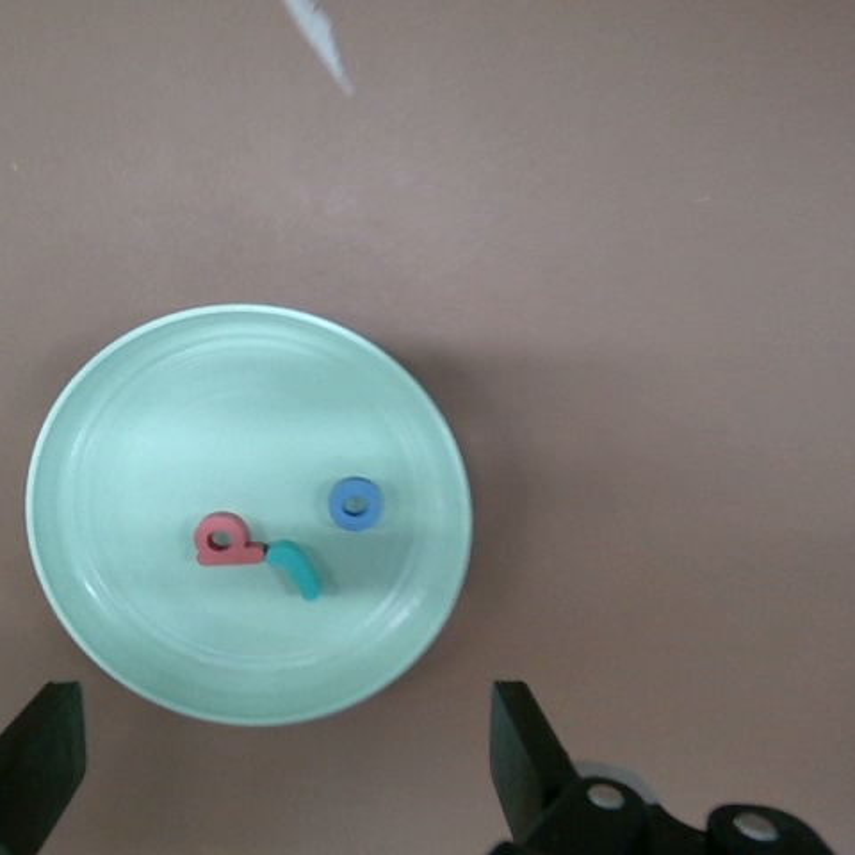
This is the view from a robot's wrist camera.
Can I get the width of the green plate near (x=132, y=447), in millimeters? Probably around 199mm.
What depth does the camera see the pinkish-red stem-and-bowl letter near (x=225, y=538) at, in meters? It's roughly 0.331m from the lens.
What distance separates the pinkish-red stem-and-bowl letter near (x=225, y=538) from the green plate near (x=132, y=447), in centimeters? 6.1cm or so.
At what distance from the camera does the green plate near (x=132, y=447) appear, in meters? Close to 0.319m.
